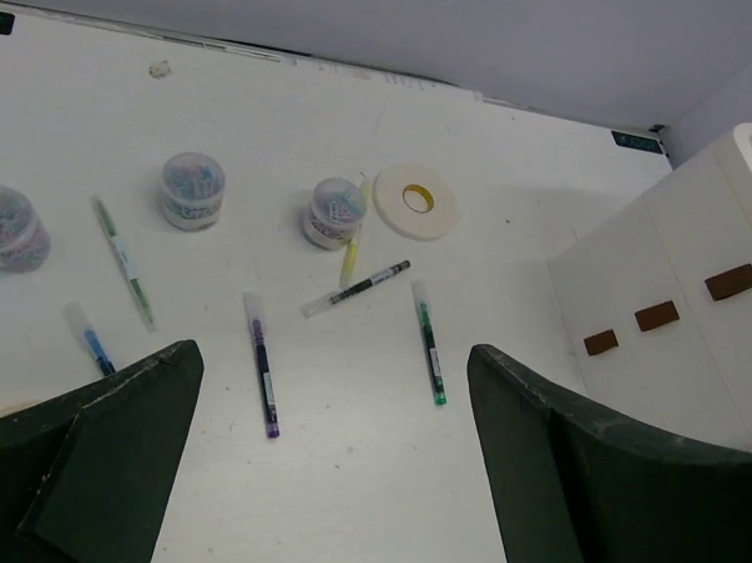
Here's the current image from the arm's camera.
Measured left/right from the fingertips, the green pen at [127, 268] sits 204 millimetres left.
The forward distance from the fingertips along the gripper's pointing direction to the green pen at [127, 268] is 228 millimetres.
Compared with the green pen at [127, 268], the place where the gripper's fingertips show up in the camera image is lower.
